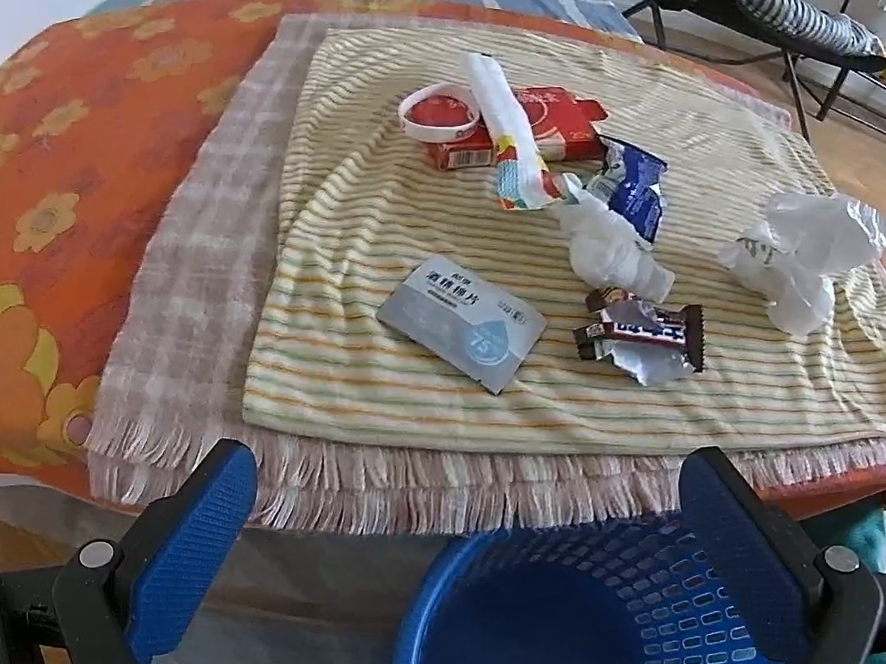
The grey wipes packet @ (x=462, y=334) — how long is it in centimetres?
approx. 8 cm
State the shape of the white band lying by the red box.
A round ring
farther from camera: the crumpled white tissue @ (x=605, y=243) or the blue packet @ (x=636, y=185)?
the blue packet
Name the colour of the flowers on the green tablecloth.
The flowered tablecloth is orange, not green, and its flowers are mostly yellow and orange.
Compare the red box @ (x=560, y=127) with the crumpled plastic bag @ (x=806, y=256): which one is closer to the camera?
the crumpled plastic bag
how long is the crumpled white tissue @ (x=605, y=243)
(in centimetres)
approx. 8 cm
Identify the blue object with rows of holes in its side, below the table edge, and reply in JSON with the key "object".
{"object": "plastic basket"}
